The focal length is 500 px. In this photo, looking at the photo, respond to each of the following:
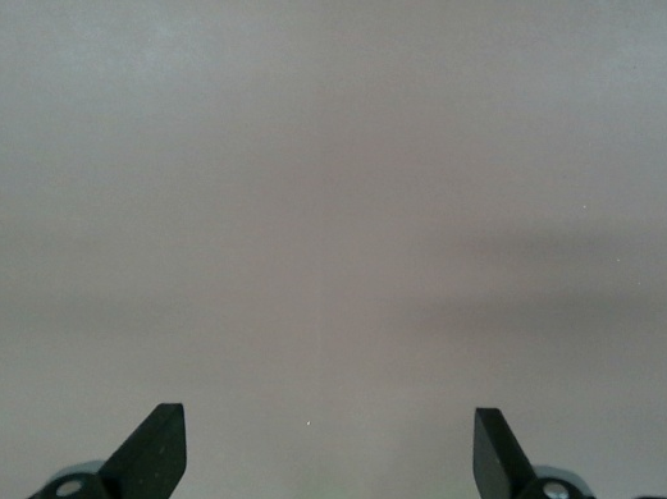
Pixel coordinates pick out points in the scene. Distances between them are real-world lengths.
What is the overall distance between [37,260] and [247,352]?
0.26 meters

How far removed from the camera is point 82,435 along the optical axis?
2.118 ft

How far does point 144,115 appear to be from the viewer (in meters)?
0.55

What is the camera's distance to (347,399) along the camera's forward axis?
618 mm

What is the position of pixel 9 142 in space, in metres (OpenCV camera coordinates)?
(-0.353, -0.117, 0.559)

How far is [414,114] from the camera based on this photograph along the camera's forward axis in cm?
53.1

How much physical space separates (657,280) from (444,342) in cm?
26.3

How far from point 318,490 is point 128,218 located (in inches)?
16.39

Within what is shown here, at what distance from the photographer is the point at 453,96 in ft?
1.72

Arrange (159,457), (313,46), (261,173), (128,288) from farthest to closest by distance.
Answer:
(128,288) → (261,173) → (313,46) → (159,457)

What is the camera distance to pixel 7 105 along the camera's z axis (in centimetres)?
54.9

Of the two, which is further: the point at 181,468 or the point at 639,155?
the point at 639,155

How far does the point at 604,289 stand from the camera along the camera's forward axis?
56.9 cm

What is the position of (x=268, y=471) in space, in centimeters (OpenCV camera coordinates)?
(-8.3, 28.5, 64.8)

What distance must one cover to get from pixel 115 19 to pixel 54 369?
0.41 m

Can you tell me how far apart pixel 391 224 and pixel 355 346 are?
6.10 inches

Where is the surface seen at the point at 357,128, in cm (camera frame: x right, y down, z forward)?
(2.7, -13.2, 53.7)

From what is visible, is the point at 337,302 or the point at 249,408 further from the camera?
the point at 249,408

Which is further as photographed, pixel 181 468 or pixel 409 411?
pixel 409 411

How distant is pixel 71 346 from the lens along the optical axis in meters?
0.62

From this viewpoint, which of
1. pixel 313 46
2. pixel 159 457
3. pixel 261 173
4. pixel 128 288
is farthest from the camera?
pixel 128 288

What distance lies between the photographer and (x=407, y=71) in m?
0.52

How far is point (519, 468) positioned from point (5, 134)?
62.3 centimetres
